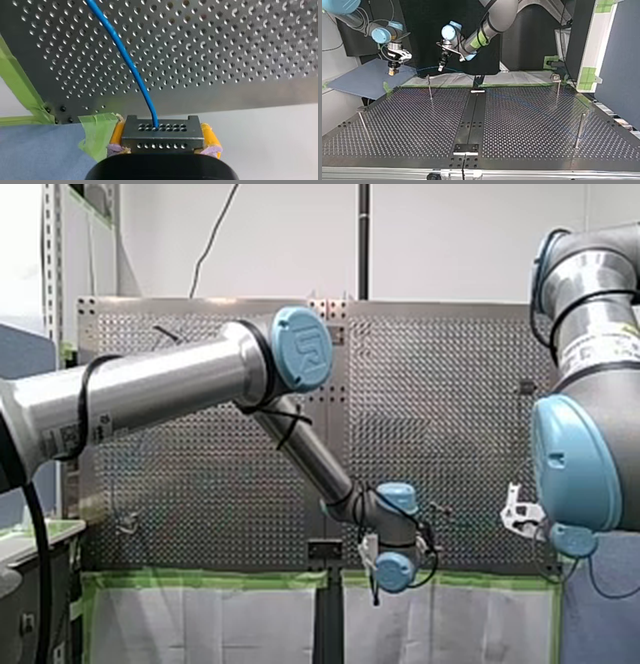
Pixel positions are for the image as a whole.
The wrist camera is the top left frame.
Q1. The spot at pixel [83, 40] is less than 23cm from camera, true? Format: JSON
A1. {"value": false}

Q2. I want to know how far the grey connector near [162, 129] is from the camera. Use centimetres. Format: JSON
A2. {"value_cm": 11.8}

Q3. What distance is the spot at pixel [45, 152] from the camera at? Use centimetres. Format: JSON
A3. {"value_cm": 54.0}

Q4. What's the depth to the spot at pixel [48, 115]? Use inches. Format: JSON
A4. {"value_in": 16.6}

